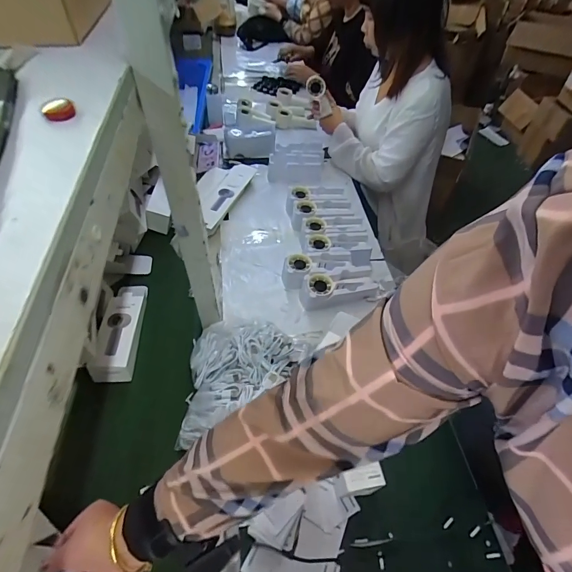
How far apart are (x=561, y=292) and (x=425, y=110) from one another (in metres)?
0.925

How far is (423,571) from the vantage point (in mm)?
517

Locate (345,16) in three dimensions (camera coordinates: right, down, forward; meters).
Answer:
(0.218, -0.991, 1.330)

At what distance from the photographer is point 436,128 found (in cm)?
98.0

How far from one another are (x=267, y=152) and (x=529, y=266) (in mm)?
1152

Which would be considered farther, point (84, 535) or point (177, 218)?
point (177, 218)

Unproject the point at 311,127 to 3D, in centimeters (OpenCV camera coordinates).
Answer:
(9.5, -59.7, 136.7)

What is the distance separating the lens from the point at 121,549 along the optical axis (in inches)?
14.23

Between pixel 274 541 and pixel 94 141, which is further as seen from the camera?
pixel 274 541

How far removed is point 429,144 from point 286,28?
1541 millimetres

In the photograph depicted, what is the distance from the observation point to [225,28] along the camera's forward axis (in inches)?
82.08

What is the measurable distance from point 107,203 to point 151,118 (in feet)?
0.644

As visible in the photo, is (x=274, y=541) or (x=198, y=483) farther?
(x=274, y=541)

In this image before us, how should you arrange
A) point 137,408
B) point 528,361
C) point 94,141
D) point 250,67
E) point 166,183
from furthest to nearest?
point 250,67 > point 137,408 > point 166,183 > point 94,141 > point 528,361

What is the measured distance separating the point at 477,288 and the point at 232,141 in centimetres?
112.5

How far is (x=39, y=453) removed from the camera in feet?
0.583

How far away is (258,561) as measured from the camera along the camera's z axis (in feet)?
1.679

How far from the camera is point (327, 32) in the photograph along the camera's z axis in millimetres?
1548

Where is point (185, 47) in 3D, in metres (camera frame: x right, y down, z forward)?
(-0.431, -1.025, 1.553)

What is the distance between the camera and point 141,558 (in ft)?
1.189

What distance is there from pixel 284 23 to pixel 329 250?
73.85 inches

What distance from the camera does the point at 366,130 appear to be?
1.109 m

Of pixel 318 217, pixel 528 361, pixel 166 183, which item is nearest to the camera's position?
pixel 528 361
